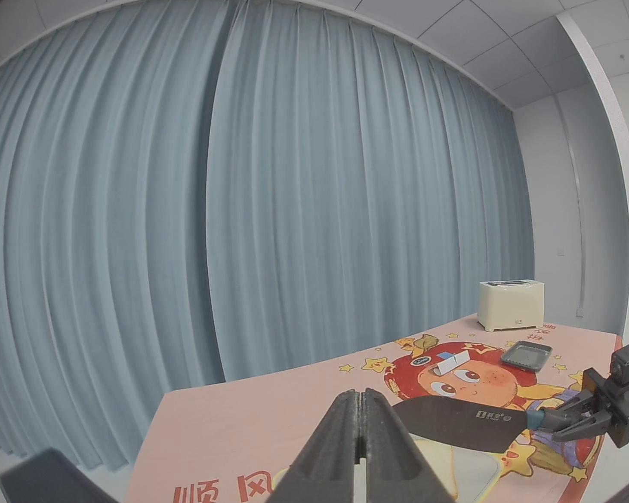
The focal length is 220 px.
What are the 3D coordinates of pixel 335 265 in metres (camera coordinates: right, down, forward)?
(0.106, 0.067, 1.114)

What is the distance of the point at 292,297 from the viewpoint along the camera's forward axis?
1065 millimetres

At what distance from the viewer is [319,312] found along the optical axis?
1087 millimetres

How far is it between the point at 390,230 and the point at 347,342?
0.685 m

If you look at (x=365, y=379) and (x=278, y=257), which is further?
(x=278, y=257)

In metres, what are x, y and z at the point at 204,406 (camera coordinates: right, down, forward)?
(-0.247, 0.317, 0.387)

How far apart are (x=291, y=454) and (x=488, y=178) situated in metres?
2.303

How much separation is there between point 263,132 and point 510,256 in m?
2.340

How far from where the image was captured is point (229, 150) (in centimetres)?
100.8

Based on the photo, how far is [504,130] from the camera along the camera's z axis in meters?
1.805

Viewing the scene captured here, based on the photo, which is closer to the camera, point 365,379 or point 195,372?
point 365,379

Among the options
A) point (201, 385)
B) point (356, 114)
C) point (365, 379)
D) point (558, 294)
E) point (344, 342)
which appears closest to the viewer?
point (365, 379)

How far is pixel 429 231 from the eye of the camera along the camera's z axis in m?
1.335

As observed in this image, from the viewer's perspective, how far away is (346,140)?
3.900ft

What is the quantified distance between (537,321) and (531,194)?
245.3cm

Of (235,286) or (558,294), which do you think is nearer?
(235,286)

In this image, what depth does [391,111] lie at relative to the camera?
1.298 meters

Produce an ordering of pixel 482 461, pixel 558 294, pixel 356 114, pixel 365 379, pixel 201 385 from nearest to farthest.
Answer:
pixel 482 461 < pixel 365 379 < pixel 201 385 < pixel 356 114 < pixel 558 294

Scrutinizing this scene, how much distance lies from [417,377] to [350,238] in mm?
835

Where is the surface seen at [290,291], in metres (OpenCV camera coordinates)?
(-0.117, 0.191, 1.067)

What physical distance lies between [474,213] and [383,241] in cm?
93.9

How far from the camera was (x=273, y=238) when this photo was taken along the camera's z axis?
3.529ft

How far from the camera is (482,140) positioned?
1615 mm
